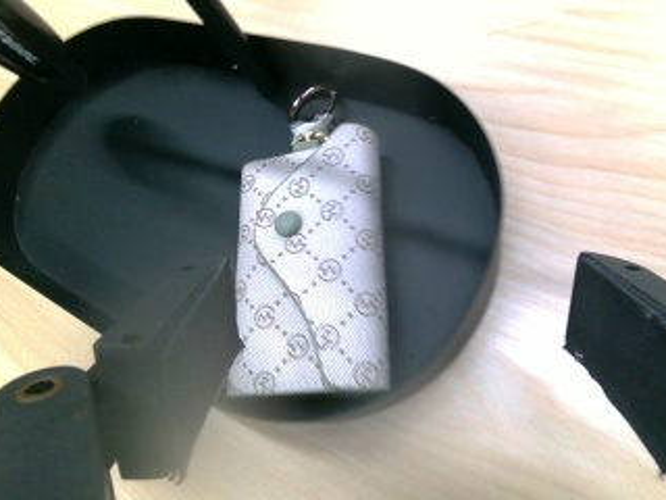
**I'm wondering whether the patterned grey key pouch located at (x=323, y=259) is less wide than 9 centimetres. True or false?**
True

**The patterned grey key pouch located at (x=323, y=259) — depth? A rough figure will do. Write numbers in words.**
Seventeen centimetres

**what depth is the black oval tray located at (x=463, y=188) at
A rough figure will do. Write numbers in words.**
Nineteen centimetres

